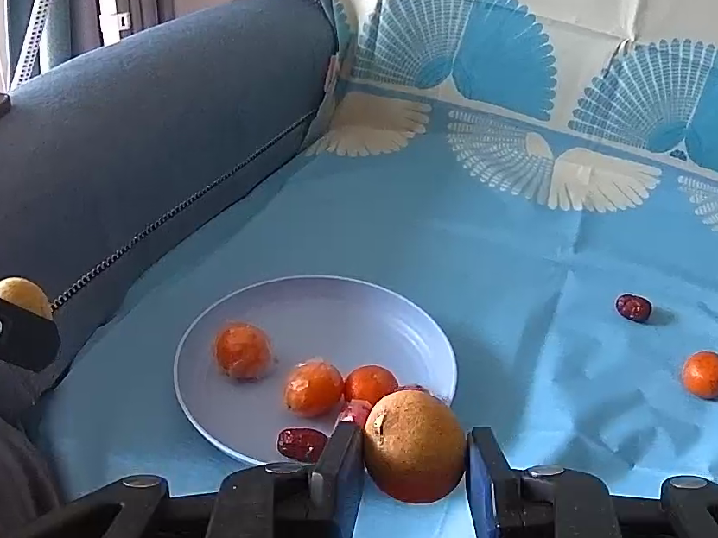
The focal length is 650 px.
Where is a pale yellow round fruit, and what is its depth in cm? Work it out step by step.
Pixel: (414, 437)
Endpoints: (414, 389), (414, 503)
Apparent span = 503 - 389 = 114 px
Actual span ≈ 2.4 cm
Depth = focal length × actual span / apparent span = 650 × 2.4 / 114 = 13.7 cm
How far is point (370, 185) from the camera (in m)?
0.696
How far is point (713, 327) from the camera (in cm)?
53.6
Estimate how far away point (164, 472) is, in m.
0.380
